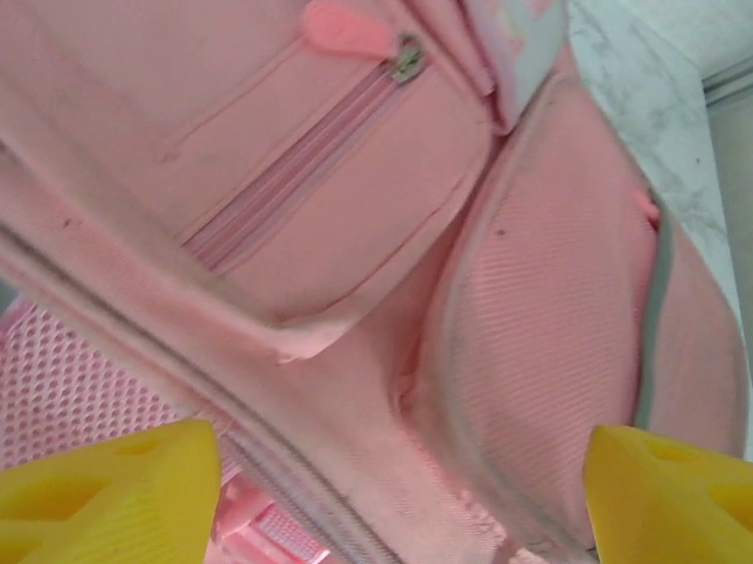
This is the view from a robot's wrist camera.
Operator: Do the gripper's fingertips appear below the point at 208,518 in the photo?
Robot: no
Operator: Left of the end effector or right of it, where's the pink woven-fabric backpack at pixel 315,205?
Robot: left
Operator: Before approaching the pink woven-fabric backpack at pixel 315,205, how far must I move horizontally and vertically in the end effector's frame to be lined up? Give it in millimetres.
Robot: 24 millimetres to the left, 21 millimetres up
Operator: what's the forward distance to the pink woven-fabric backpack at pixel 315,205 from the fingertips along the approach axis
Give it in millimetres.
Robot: 66 millimetres
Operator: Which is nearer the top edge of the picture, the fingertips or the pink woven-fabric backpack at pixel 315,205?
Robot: the pink woven-fabric backpack at pixel 315,205
